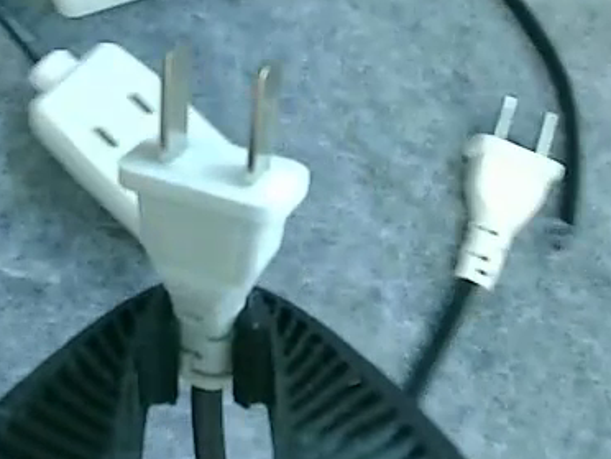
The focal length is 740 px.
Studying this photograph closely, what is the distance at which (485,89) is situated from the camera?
21.6cm

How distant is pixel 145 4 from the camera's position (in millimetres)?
198

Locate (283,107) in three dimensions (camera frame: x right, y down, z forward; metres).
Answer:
(-0.006, -0.033, 0.201)

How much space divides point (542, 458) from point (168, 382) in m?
0.12

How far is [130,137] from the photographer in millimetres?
173

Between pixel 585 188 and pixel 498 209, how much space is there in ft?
0.11

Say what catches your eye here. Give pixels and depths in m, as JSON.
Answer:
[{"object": "white two-prong plug", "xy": [209, 201], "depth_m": 0.103}, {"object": "white outlet socket", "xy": [96, 120], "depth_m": 0.172}]

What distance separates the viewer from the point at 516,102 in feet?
0.71

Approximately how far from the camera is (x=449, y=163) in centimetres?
20.9

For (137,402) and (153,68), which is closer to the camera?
(137,402)

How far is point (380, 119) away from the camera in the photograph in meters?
0.21

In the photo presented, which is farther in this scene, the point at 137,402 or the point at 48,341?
the point at 48,341

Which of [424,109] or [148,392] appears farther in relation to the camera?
[424,109]

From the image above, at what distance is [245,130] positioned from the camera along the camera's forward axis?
198 mm

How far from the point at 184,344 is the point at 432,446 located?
0.05m

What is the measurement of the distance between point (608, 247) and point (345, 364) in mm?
135

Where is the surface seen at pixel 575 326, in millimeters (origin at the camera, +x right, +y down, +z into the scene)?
(73, 26, 209)

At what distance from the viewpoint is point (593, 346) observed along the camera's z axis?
0.21 m
